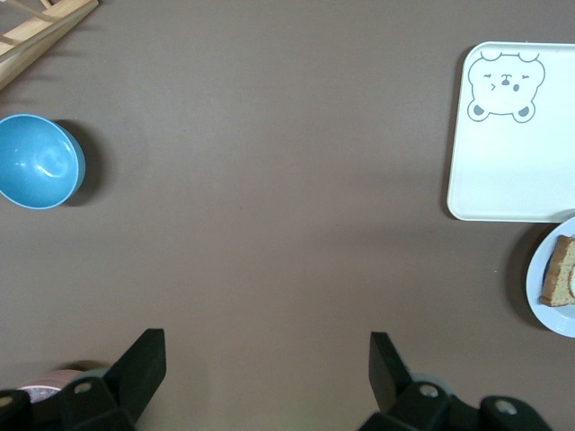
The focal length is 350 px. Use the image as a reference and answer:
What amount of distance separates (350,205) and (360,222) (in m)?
0.032

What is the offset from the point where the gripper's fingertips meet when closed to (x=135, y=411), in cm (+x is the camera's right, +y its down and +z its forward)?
(-4.4, 0.5, -4.4)

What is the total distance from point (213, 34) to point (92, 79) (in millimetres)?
192

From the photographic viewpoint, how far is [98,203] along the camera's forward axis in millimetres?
549

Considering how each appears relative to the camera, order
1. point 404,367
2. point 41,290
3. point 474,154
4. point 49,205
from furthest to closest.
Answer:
point 41,290 → point 474,154 → point 49,205 → point 404,367

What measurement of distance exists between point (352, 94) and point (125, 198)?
0.387m

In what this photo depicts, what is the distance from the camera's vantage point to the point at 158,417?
24.71 inches

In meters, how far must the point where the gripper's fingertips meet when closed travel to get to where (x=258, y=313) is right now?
0.438

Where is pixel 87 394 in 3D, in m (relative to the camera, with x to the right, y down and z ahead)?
(-0.059, 0.051, 0.101)

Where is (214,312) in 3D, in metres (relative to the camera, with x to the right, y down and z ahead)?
(-0.129, 0.158, 0.588)

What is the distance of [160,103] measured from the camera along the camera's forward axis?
0.519 m

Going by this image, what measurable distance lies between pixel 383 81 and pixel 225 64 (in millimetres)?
235

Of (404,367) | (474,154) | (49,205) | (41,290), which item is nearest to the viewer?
(404,367)

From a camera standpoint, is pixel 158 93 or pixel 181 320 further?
pixel 181 320

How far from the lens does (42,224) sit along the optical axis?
0.555 m

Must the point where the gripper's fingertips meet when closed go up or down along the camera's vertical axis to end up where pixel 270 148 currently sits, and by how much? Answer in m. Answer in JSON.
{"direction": "up", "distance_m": 0.171}

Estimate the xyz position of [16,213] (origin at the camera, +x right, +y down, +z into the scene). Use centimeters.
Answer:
(-43.7, -1.0, 55.1)

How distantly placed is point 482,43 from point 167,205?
1.740 ft

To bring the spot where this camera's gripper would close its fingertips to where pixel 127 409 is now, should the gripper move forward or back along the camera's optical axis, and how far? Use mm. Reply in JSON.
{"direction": "back", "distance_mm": 46}

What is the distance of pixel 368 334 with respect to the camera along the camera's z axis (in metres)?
0.598

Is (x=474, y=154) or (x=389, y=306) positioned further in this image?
(x=389, y=306)

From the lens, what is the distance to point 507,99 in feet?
1.713

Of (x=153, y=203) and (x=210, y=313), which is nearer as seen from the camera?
(x=153, y=203)

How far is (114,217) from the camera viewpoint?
55.4cm

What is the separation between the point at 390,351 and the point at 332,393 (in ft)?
1.827

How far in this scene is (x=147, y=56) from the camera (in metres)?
0.506

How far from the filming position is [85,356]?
603 millimetres
